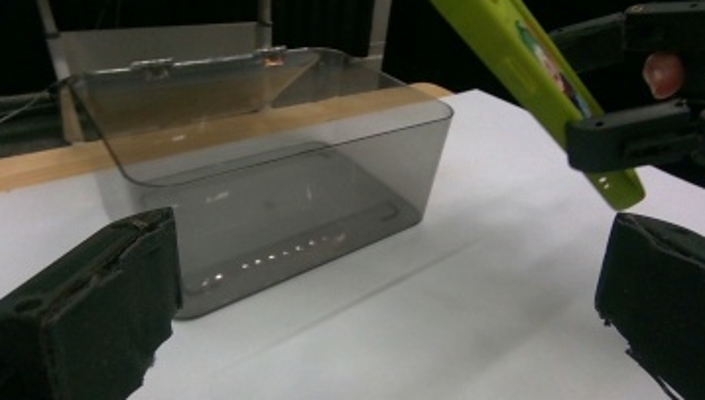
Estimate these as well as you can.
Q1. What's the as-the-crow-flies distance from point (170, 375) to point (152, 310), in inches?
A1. 7.0

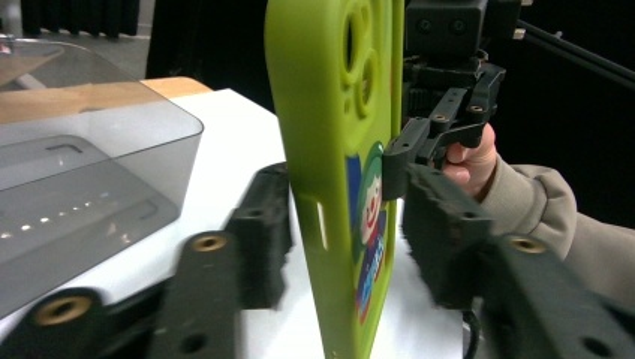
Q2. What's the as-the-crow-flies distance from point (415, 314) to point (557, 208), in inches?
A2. 6.6

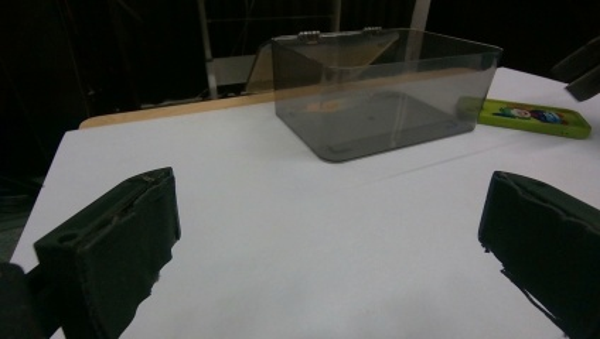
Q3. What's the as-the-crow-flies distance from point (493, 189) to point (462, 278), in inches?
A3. 5.7

